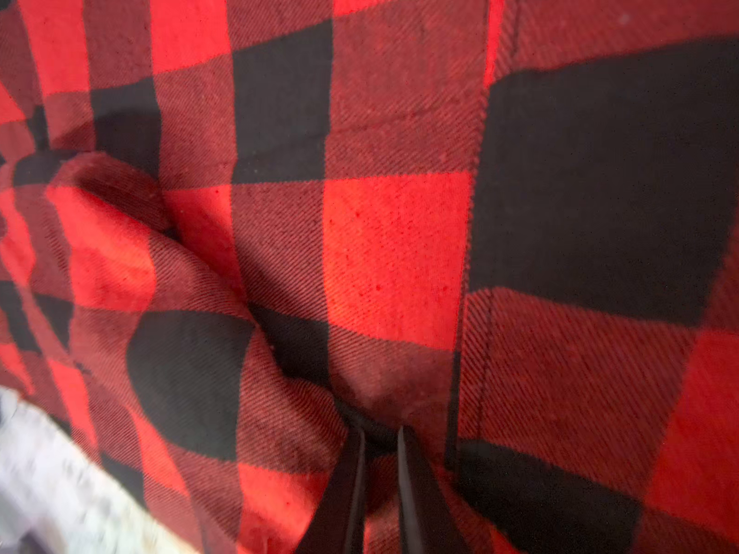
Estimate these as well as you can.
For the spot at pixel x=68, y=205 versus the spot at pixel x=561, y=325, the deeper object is the spot at pixel x=68, y=205.
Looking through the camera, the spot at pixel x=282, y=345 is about 4.3 inches away.
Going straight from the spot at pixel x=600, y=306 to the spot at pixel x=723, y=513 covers 1.8 inches.
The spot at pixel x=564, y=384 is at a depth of 2.9 inches.
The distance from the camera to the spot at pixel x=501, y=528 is 3.3 inches.
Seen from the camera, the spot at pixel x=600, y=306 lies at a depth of 2.6 inches.
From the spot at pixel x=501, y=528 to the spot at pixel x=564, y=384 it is 1.6 inches.
